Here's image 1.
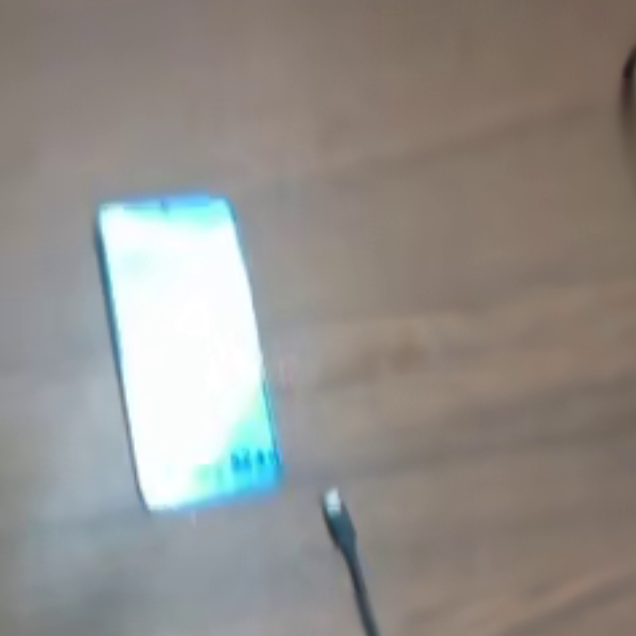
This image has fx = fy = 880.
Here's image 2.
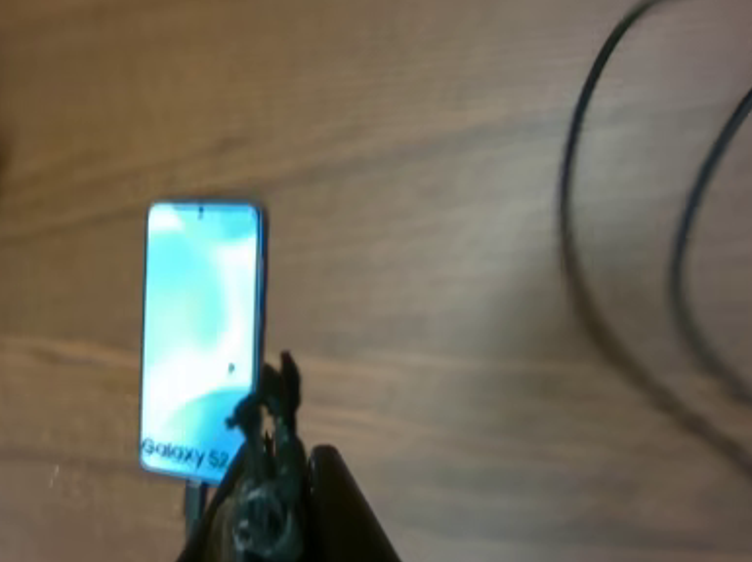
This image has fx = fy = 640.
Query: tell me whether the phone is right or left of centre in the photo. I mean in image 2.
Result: left
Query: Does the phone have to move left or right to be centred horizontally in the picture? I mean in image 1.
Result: right
